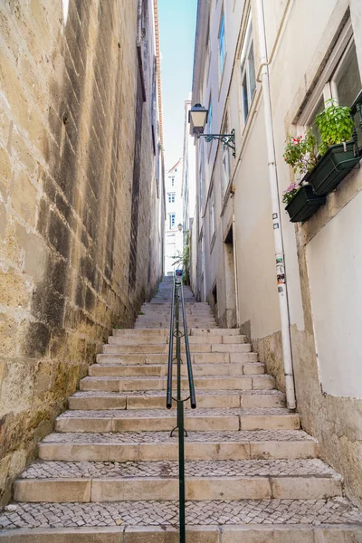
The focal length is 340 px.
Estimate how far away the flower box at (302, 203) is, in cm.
269.1
